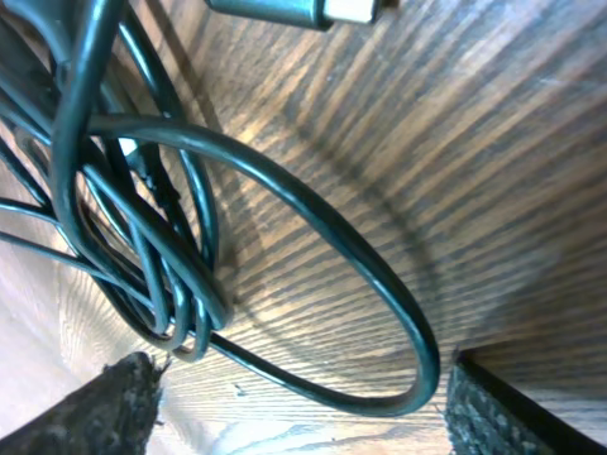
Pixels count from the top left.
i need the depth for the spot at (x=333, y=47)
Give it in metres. 0.067 m
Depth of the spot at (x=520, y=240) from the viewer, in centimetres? 6.7 cm
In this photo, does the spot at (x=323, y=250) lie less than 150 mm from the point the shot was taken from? yes
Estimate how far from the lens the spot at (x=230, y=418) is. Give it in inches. 9.9 in
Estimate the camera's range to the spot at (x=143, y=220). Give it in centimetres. 9.0 cm
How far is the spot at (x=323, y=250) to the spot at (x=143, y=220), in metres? 0.042 m
